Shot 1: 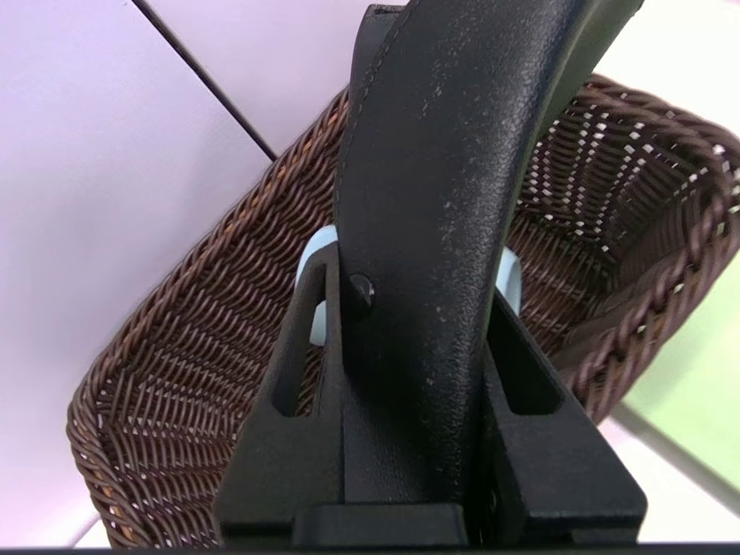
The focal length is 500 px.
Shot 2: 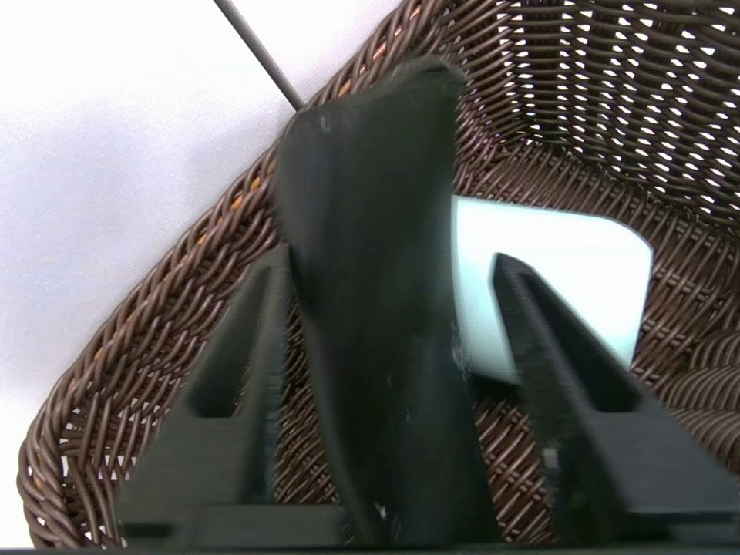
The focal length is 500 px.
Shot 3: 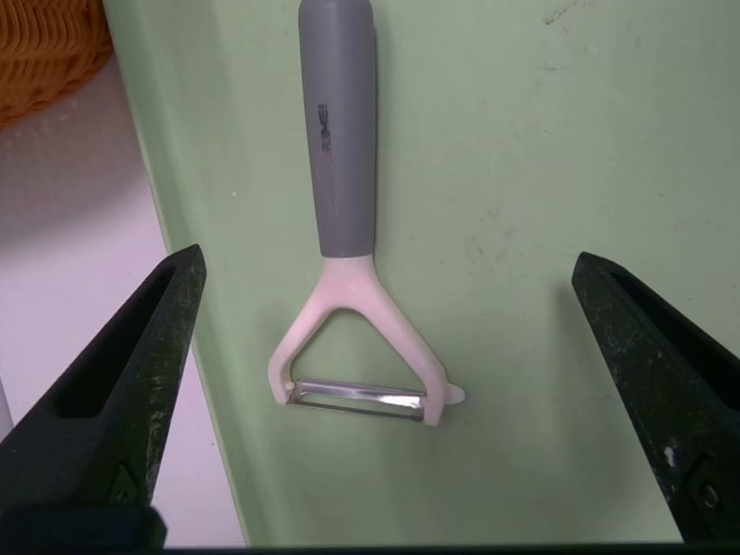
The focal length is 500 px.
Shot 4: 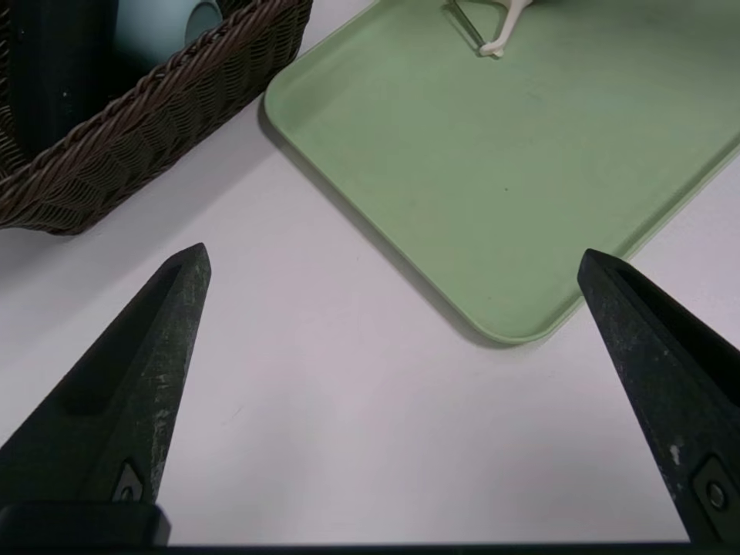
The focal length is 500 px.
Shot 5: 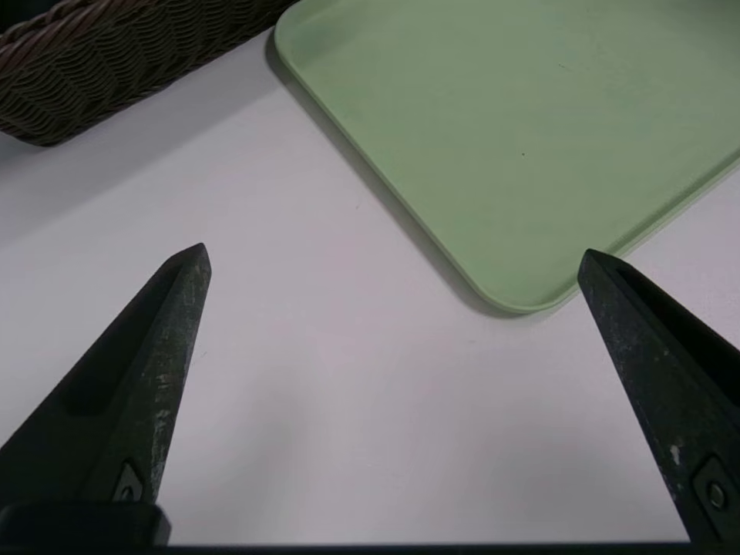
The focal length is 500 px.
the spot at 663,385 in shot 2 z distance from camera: 0.197 m
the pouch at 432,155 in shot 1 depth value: 0.082 m
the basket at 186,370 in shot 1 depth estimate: 0.287 m
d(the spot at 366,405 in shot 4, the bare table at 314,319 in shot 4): 0.064 m
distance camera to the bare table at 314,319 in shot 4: 0.322 m
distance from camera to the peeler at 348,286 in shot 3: 0.162 m
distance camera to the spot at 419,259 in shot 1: 0.084 m
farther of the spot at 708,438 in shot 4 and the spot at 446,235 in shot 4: The spot at 446,235 in shot 4
